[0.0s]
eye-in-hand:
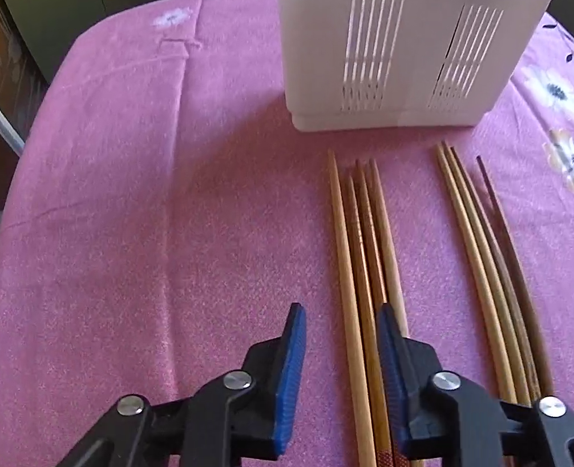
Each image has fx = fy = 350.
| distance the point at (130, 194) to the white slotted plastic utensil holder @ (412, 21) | 18.5 cm |
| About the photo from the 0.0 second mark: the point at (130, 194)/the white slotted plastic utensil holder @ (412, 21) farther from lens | The point at (130, 194) |
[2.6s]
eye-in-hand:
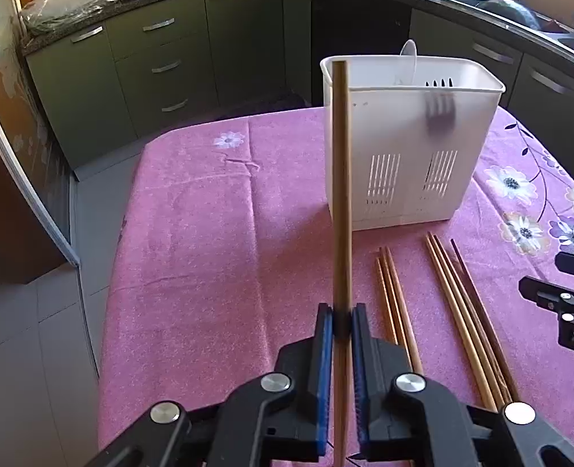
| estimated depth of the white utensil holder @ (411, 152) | 26.7 cm |
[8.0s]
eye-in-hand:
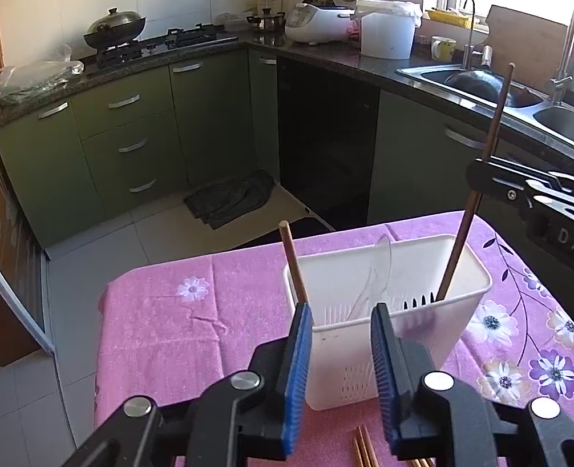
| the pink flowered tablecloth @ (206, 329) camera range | 39.6 cm |
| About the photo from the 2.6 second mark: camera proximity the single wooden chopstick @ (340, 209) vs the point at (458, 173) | The single wooden chopstick @ (340, 209) |
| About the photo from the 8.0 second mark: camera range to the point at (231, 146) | 184.7 cm |
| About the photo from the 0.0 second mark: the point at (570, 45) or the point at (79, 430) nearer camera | The point at (79, 430) |
